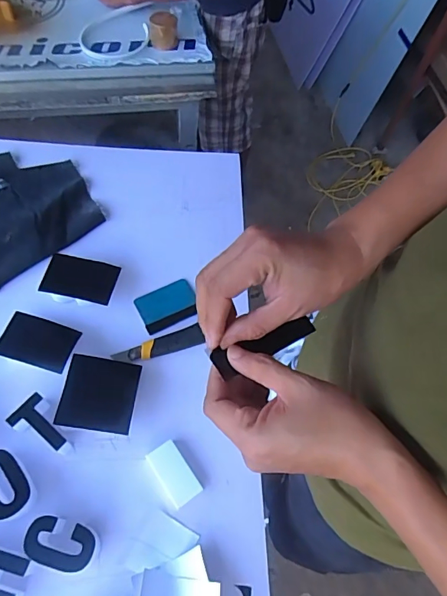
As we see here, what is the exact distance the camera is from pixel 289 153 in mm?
1949

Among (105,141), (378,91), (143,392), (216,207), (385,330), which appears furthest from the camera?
(378,91)

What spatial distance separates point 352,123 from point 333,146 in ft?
0.409

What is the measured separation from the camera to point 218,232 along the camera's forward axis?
32.64 inches

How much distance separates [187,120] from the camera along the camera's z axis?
3.560 ft

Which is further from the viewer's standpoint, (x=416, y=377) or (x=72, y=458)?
(x=72, y=458)

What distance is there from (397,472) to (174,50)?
3.303 feet

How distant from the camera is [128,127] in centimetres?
157.8

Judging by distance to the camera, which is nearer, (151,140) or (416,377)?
(416,377)

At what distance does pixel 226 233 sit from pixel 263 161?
1175 mm

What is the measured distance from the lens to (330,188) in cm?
189.3

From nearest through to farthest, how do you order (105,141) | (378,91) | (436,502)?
(436,502)
(105,141)
(378,91)

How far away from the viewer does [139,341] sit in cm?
70.0

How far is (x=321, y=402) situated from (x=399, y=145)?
6.515ft

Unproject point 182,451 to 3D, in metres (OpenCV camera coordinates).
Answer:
(-0.058, 0.216, 0.622)

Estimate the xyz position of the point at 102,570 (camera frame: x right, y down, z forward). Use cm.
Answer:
(-15.1, 33.9, 55.0)

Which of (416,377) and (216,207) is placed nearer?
(416,377)

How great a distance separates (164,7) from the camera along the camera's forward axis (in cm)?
102.6

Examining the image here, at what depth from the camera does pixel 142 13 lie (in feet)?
3.410

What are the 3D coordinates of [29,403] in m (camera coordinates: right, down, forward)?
(-0.265, 0.144, 0.604)

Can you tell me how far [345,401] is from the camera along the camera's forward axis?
316mm

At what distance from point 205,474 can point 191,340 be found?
0.202m

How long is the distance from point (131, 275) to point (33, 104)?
1.544 ft
